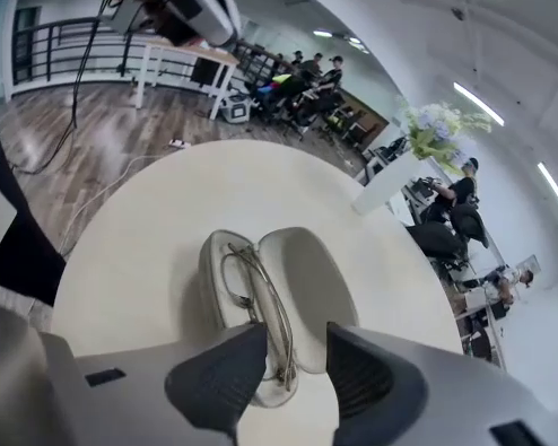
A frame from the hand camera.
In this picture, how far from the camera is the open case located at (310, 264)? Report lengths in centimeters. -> Approximately 18.7 centimeters.
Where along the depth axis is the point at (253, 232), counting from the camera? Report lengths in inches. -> I'd estimate 9.5 inches.
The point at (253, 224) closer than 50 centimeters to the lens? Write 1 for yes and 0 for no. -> 1
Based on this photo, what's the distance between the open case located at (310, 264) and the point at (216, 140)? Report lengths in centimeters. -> ~184.6 centimeters
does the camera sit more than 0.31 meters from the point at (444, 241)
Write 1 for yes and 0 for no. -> 1
